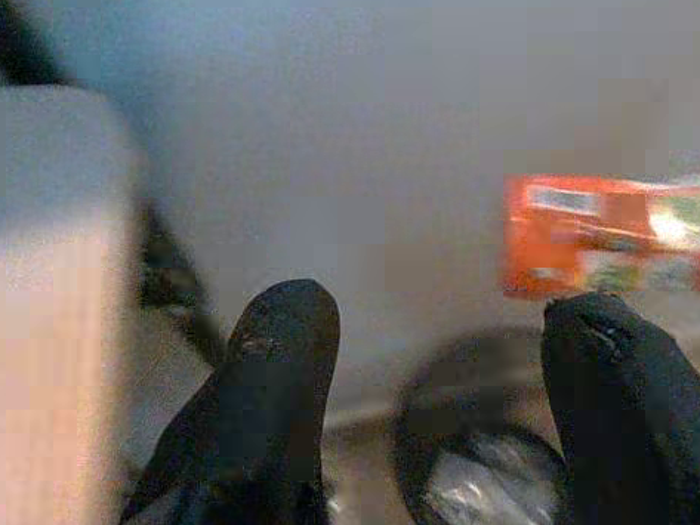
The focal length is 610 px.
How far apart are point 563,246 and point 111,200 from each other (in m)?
0.164

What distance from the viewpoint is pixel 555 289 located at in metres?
0.228

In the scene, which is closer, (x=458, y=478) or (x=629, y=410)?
(x=629, y=410)

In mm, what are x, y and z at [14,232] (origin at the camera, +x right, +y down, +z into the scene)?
(-110, -10, 204)

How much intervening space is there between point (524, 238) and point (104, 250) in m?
0.148

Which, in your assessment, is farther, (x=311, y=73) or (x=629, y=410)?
(x=311, y=73)

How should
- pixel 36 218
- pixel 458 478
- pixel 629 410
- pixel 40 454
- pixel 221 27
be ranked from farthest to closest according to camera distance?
pixel 458 478 > pixel 221 27 > pixel 36 218 > pixel 40 454 > pixel 629 410

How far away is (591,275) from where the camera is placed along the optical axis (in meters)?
0.225

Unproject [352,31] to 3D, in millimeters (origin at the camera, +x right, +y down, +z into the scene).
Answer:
(2, -125, 326)

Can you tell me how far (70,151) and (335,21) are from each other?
0.159m

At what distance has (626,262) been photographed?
223 millimetres

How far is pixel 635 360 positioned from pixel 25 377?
0.525 feet

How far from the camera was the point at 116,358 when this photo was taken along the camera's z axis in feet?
0.586

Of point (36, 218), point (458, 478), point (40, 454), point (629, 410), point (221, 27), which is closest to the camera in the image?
point (629, 410)

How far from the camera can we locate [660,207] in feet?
0.732

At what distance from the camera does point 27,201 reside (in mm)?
212

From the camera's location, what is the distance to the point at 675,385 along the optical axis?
0.219ft

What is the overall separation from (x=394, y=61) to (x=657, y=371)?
0.308 metres

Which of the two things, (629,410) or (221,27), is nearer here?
(629,410)

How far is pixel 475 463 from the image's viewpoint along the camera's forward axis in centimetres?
76.3

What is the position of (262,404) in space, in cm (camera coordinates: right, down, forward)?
(-1.0, 1.6, 6.7)

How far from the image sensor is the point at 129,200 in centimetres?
22.0

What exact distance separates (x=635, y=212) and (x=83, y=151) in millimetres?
207
